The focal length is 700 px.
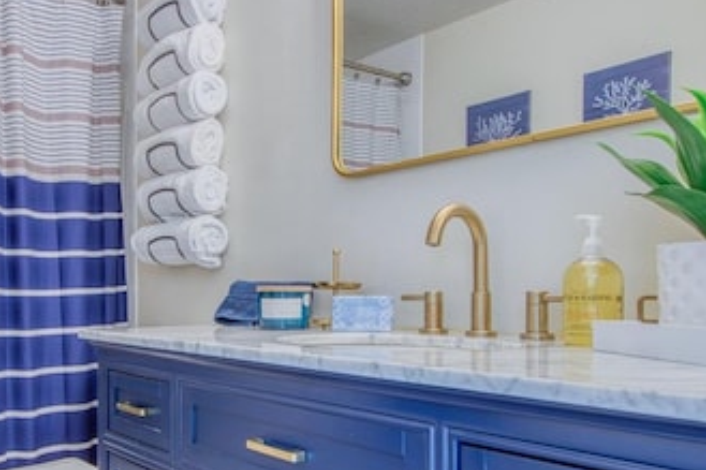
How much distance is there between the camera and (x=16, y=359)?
2.08 metres

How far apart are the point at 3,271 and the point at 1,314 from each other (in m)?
0.14

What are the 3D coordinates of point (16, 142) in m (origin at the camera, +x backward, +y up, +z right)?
(-2.10, 0.30, -1.06)

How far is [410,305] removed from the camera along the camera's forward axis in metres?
1.52

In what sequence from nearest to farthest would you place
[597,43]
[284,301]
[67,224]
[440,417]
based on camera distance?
[440,417]
[597,43]
[284,301]
[67,224]

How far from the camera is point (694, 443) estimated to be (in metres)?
0.63

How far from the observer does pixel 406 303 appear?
60.3 inches

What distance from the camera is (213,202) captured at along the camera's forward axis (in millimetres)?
1952

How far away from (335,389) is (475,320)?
452 mm

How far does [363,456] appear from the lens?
89 centimetres

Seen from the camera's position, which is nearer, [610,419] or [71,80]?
[610,419]

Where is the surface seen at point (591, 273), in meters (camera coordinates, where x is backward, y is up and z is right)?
(-1.14, -0.06, 0.35)

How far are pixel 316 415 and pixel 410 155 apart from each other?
28.2 inches

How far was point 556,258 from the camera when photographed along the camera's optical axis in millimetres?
1295

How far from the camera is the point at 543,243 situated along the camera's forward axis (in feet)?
4.30

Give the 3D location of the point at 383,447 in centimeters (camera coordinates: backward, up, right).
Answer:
(-87, -26, 3)

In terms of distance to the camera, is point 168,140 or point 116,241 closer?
point 168,140

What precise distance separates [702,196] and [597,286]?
241mm

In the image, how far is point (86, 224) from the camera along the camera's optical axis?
7.41 feet

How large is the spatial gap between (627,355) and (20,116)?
1.89 m

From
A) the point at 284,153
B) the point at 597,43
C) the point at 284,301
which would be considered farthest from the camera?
the point at 284,153

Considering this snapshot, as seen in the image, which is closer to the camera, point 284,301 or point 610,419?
point 610,419

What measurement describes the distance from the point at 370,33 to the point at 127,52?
1174mm
